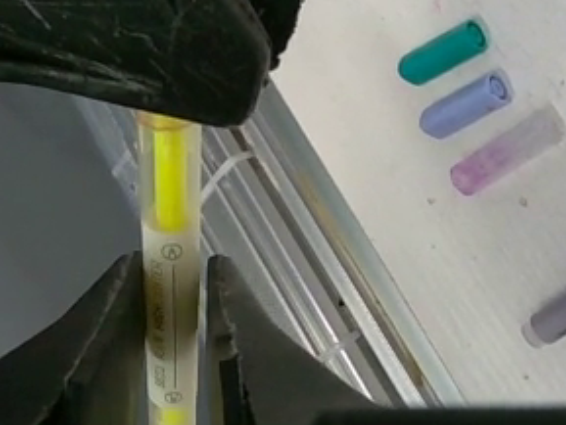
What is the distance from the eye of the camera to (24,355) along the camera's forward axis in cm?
9.2

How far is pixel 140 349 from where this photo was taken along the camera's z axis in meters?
0.141

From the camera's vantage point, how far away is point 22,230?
0.549 metres

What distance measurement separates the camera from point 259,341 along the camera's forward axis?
0.331 ft

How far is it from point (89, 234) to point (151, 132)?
378mm

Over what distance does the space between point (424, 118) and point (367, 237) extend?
0.066 metres

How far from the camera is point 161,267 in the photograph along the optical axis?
137 millimetres

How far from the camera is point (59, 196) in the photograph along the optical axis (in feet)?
1.642

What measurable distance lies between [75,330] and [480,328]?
0.225m

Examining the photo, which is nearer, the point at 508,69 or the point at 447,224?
the point at 508,69

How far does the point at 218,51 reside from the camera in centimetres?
9.5

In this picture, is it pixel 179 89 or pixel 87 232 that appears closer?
pixel 179 89

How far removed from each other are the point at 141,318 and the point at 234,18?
0.066 meters

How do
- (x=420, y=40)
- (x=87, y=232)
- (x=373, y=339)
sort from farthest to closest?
(x=87, y=232) → (x=373, y=339) → (x=420, y=40)

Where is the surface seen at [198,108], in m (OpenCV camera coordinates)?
(-0.011, -0.014, 0.100)

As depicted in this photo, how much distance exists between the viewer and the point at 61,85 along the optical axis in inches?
3.88

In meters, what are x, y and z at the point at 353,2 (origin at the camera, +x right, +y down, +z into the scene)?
(0.027, -0.083, 0.303)

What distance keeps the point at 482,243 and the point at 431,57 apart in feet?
0.233

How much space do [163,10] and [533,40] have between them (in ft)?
0.643

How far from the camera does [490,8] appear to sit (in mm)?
266

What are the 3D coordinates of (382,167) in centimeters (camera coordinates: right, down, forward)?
(3.9, -1.8, 31.3)

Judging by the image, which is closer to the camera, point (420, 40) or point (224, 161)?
point (420, 40)

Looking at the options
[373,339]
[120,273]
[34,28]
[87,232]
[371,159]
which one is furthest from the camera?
[87,232]
